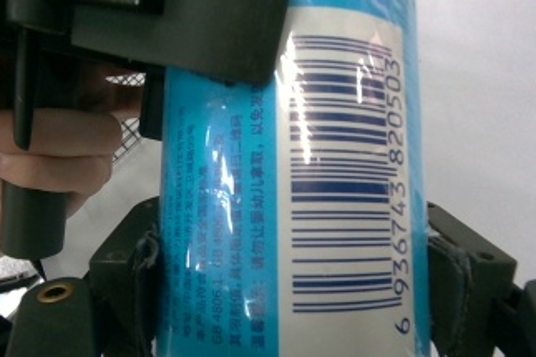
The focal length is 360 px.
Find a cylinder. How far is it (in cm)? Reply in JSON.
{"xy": [233, 208], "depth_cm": 6.3}
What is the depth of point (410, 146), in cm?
7.1
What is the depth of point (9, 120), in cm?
13.8
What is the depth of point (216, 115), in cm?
6.6
